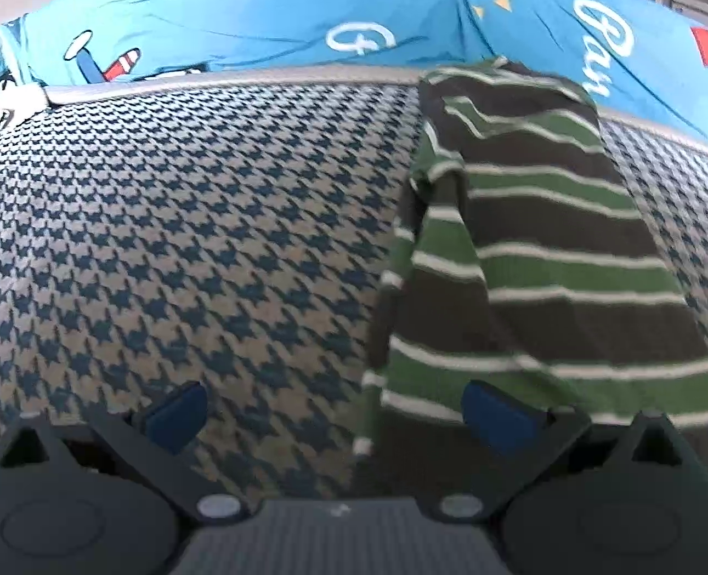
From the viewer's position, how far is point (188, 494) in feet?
0.20

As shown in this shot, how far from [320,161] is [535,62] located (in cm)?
29.9

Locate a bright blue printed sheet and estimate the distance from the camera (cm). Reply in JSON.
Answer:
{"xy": [243, 21], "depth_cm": 40.7}

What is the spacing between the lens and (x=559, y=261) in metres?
0.21

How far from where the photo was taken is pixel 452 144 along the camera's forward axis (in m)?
0.26

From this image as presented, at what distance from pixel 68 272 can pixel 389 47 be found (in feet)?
1.28

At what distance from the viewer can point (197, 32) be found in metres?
0.42

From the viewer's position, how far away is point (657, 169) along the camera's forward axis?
0.30 meters

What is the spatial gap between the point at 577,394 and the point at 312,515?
0.453 feet

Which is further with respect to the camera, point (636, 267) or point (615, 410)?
point (636, 267)

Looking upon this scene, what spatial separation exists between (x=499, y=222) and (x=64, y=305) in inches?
10.12

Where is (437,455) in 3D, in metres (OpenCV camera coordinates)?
(0.031, 0.060, 0.137)

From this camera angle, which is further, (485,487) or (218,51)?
(218,51)

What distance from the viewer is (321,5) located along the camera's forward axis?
0.39 meters

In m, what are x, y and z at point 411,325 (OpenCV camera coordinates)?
(0.025, 0.016, 0.177)

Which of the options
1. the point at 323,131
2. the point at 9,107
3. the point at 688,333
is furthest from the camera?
the point at 9,107

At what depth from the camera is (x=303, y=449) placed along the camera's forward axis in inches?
5.84

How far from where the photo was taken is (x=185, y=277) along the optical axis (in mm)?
215
